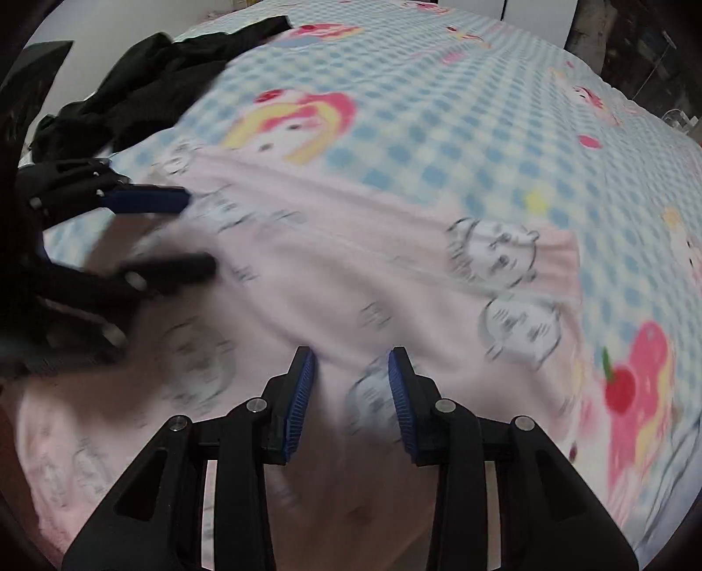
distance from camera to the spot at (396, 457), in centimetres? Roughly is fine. 11 centimetres or so.
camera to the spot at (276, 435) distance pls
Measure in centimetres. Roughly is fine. 7 centimetres from the camera.
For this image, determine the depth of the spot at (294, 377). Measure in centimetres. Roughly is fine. Somewhere near 10 centimetres.
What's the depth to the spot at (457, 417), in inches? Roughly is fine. Its depth is about 3 inches.
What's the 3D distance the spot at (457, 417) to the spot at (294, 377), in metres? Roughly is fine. Estimated: 0.06 metres.
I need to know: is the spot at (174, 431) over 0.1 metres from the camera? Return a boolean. false
